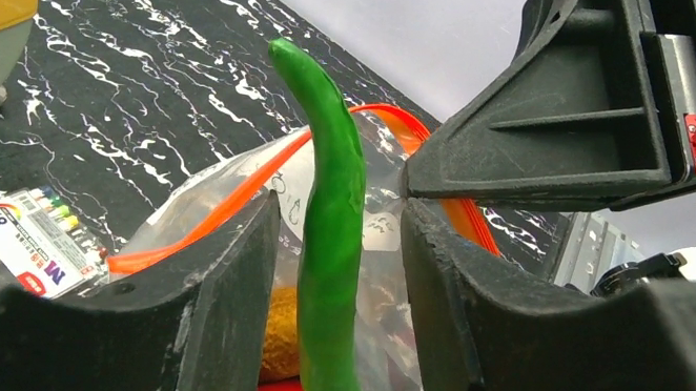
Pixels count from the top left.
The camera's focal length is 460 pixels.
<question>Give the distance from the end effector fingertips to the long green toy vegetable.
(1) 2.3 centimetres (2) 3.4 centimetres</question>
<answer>1</answer>
